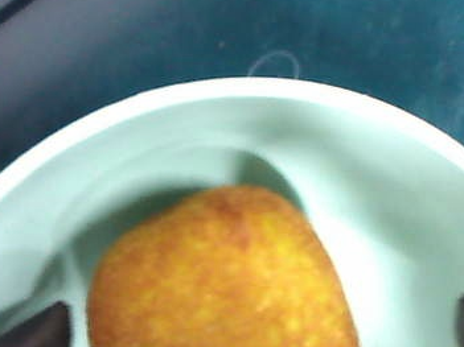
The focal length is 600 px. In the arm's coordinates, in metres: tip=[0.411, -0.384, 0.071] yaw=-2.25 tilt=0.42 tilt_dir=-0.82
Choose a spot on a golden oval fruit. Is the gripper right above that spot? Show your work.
Golden oval fruit: pixel (228, 338)
Going straight down, the gripper lands at: (271, 314)
Gap right in the picture ≈ -0.009 m
Gap up in the picture ≈ -0.002 m
Picture right, in the arm's axes = (cos(yaw), sin(yaw)) = (cos(-2.25), sin(-2.25)) = (-0.628, -0.778)
Picture up, in the arm's axes = (-sin(yaw), cos(yaw)) = (0.778, -0.628)
Move = gap right × picture right + gap up × picture up = -0.009 × (-0.628, -0.778) + (-0.002) × (0.778, -0.628) = (0.004, 0.008) m
New position = tip + move = (0.411, -0.384) + (0.004, 0.008) = (0.415, -0.376) m
Distance to move = √(0.004² + 0.008²) = 0.009 m
Lined up (within 0.02 m)? 0.009 < 0.02, so yes
